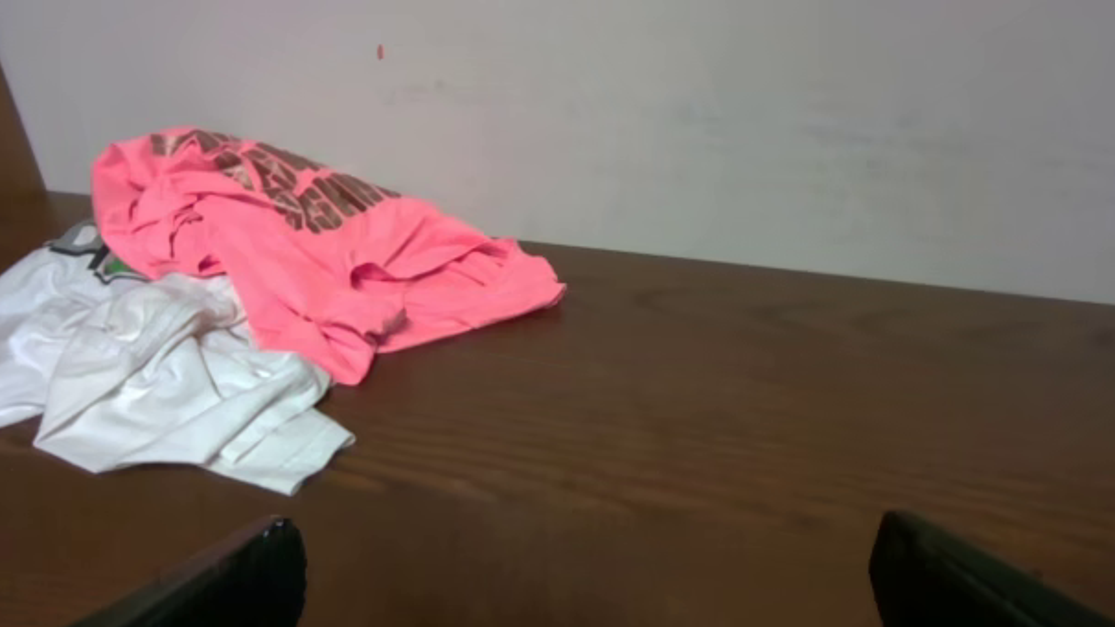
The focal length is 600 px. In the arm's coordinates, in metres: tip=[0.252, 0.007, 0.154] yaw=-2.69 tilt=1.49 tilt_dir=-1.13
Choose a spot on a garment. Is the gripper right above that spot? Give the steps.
Garment: pixel (365, 274)
Going straight down, the gripper lands: below the picture
Error right in the picture ≈ -0.151 m
Error up in the picture ≈ 0.361 m
Picture right, in the arm's axes = (cos(yaw), sin(yaw)) = (cos(-2.69), sin(-2.69)) = (-0.900, -0.436)
Picture up, in the arm's axes = (-sin(yaw), cos(yaw)) = (0.436, -0.900)
Move = error right * picture right + error up * picture up = -0.151 * (-0.900, -0.436) + 0.361 * (0.436, -0.900) = (0.293, -0.259) m
New position = tip + move = (0.252, 0.007) + (0.293, -0.259) = (0.545, -0.252) m
Length of the move = sqrt(0.293^2 + (-0.259)^2) = 0.391 m
Lined up (within 0.02 m)? 0.391 >= 0.02, so no
